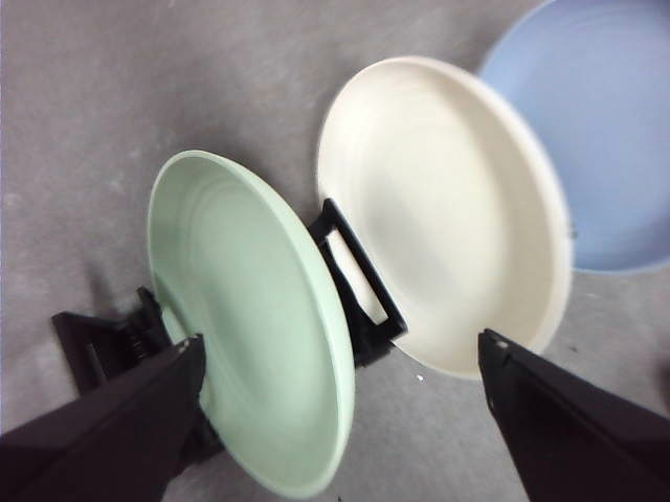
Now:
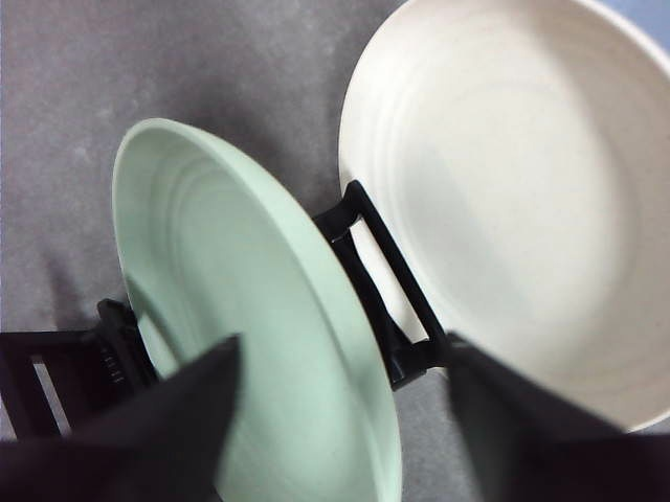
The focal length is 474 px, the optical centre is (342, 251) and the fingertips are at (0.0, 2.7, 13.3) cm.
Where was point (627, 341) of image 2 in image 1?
[519, 305]
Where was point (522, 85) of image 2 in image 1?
[442, 129]
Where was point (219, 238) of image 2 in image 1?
[230, 238]
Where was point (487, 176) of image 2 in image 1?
[424, 193]
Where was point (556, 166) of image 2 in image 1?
[467, 185]
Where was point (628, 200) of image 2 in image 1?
[510, 206]
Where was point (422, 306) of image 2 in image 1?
[384, 295]
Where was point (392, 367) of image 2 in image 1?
[362, 345]
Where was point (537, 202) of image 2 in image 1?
[458, 212]
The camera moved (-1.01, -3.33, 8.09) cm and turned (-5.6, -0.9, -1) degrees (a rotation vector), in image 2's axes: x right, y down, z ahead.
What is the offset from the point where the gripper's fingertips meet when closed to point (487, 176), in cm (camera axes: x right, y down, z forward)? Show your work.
Same point in image 1: (424, 193)
Lens distortion: small
Without the rotation = (424, 193) rotated by (5.6, 0.9, 1) degrees = (435, 147)
Shift in x = 435 − 487 = -52 px
Pixels from centre = 435 − 342 = 93 px
Depth = (focal length × move right − pixels from centre × move ahead) / shift = (474 × (-1.01) − 93 × 8.09) / (-52) = (-478.74 − 752.37) / (-52) = -1231.11 / (-52) = 23.7 cm
Right of the camera = (x − centre x) × depth / focal length = (487 − 342) × 23.7 / 474 = 7.2 cm
Down from the camera = (y − centre y) × depth / focal length = (176 − 251) × 23.7 / 474 = -3.8 cm
From the fingertips = (right, down, depth) − fingertips = (7.2, -3.8, 23.7) − (0.0, 2.7, 13.3) = (7.2, -6.5, 10.4) cm
Between the fingers? no
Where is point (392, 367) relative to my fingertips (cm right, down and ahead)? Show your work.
Same point in image 1: (362, 345)
Lens distortion: small
Without the rotation = (362, 345) rotated by (5.6, 0.9, 1) degrees = (368, 298)
Shift in y = 298 − 367 = -69 px
Pixels from centre = 298 − 251 = 47 px
Depth = (focal length × move down − pixels from centre × move ahead) / shift = (474 × (-3.33) − 47 × 8.09) / (-69) = (-1578.42 − 380.23) / (-69) = -1958.65 / (-69) = 28.4 cm
Right of the camera = (x − centre x) × depth / focal length = (392 − 342) × 28.4 / 474 = 3.0 cm
Down from the camera = (y − centre y) × depth / focal length = (367 − 251) × 28.4 / 474 = 7.0 cm
From the fingertips = (right, down, depth) − fingertips = (3.0, 7.0, 28.4) − (0.0, 2.7, 13.3) = (3.0, 4.3, 15.1) cm
Between the fingers? no
